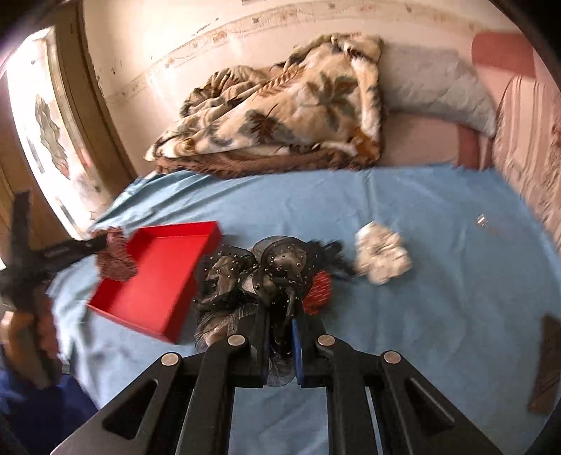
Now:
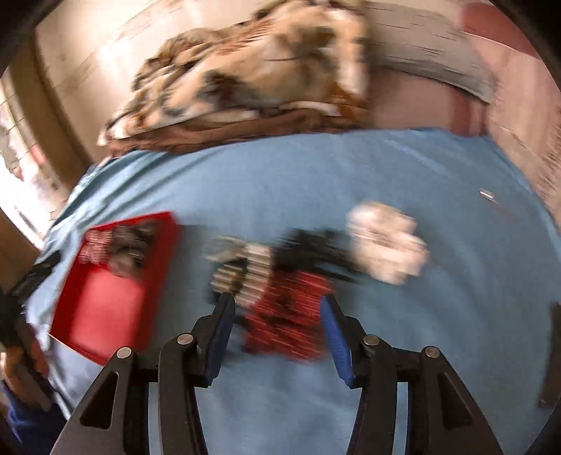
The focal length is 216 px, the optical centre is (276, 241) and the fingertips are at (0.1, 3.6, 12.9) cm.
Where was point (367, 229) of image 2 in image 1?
[367, 244]
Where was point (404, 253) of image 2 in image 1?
[394, 261]
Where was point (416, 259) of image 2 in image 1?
[401, 265]
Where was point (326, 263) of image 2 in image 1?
[332, 267]
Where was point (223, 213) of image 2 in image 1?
[258, 228]
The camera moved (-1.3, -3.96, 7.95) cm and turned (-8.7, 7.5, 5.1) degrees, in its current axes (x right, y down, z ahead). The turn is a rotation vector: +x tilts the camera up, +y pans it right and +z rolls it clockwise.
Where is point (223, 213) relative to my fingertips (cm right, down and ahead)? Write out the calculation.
Match in image 1: (258, 228)
Lens distortion: small
Without the rotation = (258, 228) rotated by (8.7, -7.5, -5.1) degrees = (226, 197)
Parallax in y = 197 - 213 = -16 px
Pixels from centre = 197 - 241 = -44 px
Depth = (focal length * move down - pixels from centre * move ahead) / parallax = (216 * (-3.96) - (-44) * 7.95) / (-16) = (-855.36 - (-349.8)) / (-16) = -505.56 / (-16) = 31.6 cm
Right of the camera ~ -8.0 cm
Down from the camera ~ -4.2 cm
Offset = (right, down, depth) - fingertips = (-8.0, -4.2, 31.6) - (0.1, 3.6, 12.9) = (-8.1, -7.8, 18.7) cm
Between the fingers? no
